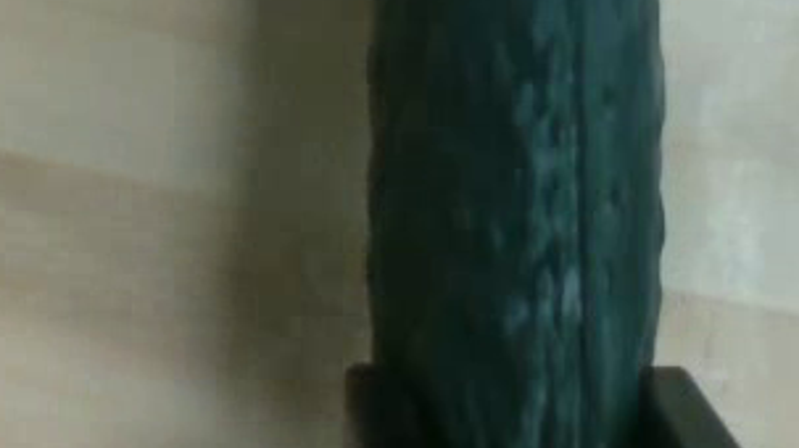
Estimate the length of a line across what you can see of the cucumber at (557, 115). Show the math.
Real size ≈ 3.1 cm
Edge pixels: (373, 119), (663, 114)
Size in pixels = √((663 − 373)² + (119 − 114)²) = 290 px
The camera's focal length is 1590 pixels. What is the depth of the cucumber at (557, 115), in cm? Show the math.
Depth = focal length × real size ÷ size in pixels = 1590 × 3.1 ÷ 290 = 17.0 cm
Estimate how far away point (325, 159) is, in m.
0.24
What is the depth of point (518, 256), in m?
0.16
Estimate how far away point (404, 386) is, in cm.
16.4
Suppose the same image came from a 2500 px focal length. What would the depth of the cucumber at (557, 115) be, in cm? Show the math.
Depth = focal length × real size ÷ size in pixels = 2500 × 3.1 ÷ 290 = 26.7 cm
